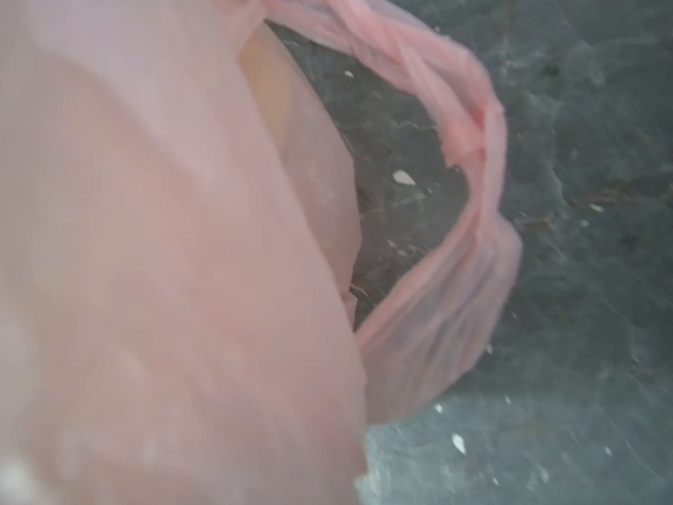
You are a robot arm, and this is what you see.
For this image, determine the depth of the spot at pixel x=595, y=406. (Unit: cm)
approx. 14.4 centimetres

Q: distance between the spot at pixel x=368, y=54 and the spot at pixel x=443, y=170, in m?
approx. 0.058 metres

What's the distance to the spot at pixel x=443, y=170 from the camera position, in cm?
approx. 14.5 centimetres

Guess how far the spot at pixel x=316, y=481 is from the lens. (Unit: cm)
approx. 11.9 centimetres

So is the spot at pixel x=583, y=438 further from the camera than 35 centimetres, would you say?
nope

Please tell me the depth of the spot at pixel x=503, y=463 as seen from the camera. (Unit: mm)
approx. 142 millimetres

